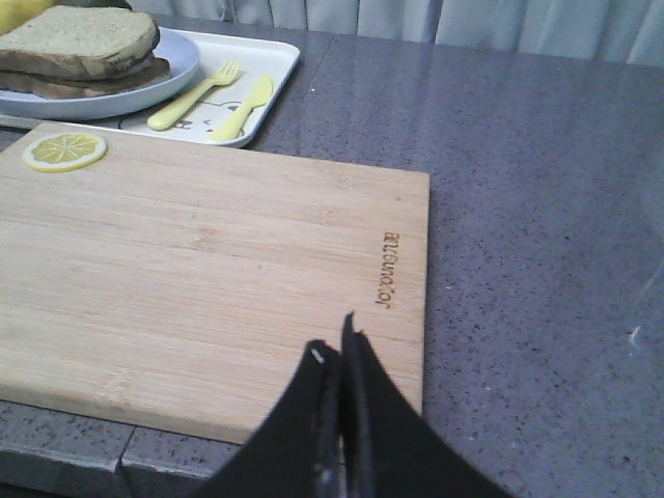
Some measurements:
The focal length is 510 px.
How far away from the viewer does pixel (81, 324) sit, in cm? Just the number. 27
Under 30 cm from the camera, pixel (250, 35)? Nope.
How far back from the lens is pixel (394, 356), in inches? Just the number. 10
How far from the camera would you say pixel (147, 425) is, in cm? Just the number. 24
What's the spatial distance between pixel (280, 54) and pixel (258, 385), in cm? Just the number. 48
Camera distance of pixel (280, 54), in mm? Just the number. 624
